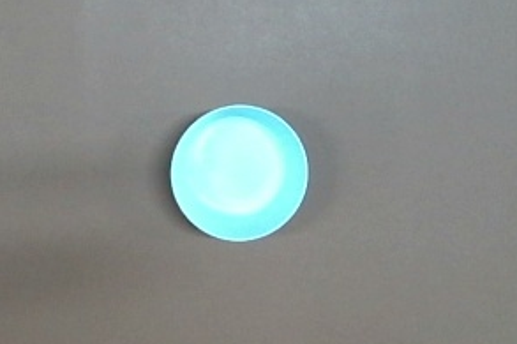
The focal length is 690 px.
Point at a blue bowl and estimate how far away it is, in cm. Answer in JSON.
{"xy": [239, 166], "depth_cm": 63.4}
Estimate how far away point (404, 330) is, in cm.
65.4
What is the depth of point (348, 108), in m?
0.633
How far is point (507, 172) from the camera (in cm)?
63.8
